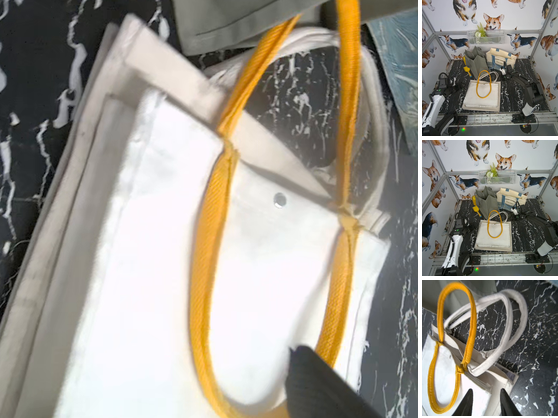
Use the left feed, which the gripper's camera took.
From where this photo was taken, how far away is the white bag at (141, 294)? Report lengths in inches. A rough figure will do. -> Looks like 9 in.
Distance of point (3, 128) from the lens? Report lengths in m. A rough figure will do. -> I'd say 0.18 m.
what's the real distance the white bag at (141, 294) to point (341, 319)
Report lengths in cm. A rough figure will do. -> They're about 19 cm apart.
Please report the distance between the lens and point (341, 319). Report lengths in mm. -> That's 333 mm.
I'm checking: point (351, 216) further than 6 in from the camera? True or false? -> true
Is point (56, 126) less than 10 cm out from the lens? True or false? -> false
